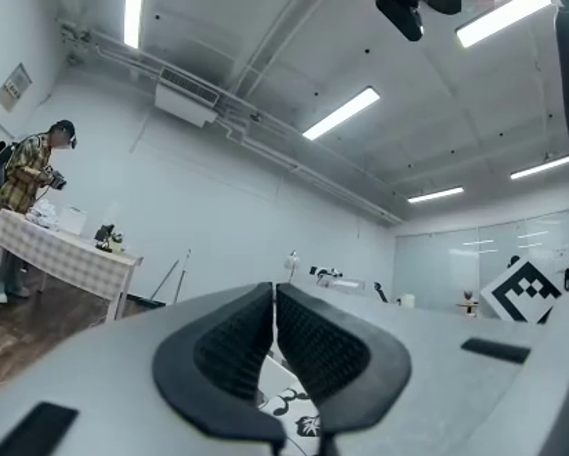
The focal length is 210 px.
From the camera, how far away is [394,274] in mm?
5490

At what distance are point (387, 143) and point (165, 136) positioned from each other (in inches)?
164.08

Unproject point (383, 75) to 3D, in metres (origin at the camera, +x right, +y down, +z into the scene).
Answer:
(1.436, -2.071, 2.277)

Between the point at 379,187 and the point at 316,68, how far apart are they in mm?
3787

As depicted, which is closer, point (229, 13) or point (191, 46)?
point (229, 13)

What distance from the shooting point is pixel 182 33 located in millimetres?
1787

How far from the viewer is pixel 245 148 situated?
11.780 feet

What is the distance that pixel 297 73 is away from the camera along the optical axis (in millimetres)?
2514

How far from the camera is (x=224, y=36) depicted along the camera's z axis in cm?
186.8

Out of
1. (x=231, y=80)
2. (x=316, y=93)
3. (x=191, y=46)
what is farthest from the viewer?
(x=316, y=93)

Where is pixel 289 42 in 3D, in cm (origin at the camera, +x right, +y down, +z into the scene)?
(8.9, -234.5, 200.2)

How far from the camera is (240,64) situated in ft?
7.259

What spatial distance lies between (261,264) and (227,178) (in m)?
1.595

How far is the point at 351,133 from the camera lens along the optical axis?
371.5 cm

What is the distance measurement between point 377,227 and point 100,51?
7028mm

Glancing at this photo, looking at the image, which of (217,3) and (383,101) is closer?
(217,3)

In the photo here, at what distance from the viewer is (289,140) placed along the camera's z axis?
3.850 meters

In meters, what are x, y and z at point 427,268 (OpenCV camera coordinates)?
(3.547, 1.136, 4.767)

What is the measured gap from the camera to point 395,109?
2872 millimetres

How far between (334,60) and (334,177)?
2648mm

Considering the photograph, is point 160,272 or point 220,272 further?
point 220,272

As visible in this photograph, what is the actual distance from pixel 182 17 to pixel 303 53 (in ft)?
5.402

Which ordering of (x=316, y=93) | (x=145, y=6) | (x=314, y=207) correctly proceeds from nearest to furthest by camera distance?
(x=145, y=6) → (x=316, y=93) → (x=314, y=207)
